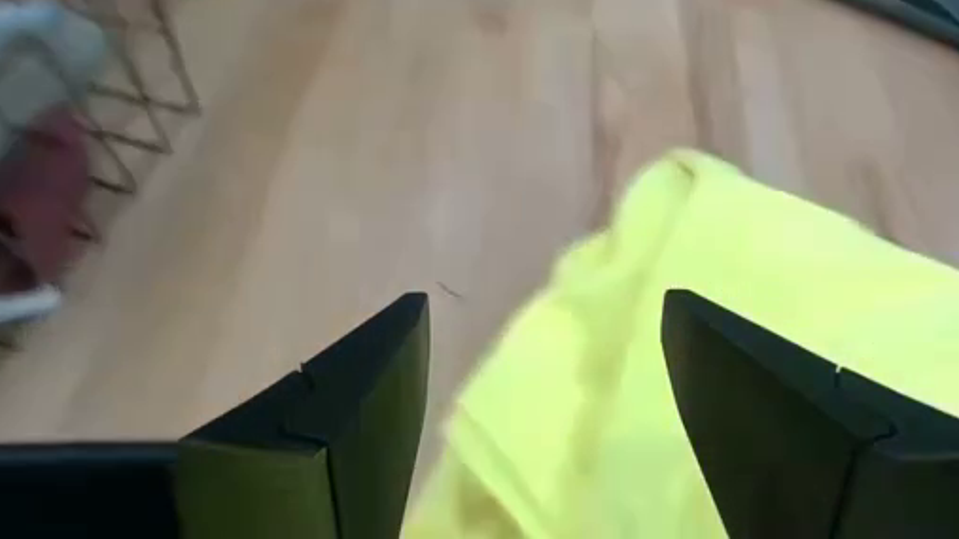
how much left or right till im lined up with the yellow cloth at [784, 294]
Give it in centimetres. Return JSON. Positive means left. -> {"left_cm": -7.6}
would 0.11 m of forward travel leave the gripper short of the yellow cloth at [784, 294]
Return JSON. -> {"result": false}
